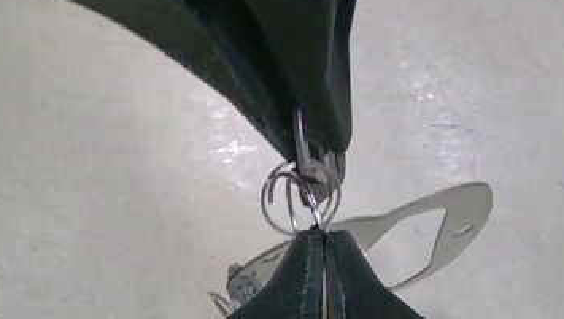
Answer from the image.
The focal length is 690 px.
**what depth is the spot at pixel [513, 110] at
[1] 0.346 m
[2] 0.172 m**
1

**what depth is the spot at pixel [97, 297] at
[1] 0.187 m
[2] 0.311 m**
2

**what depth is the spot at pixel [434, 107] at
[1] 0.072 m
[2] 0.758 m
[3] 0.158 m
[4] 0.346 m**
4

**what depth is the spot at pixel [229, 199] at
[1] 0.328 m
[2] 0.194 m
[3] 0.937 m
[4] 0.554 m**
1

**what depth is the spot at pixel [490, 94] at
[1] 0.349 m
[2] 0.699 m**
1

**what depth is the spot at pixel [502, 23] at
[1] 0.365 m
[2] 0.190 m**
1

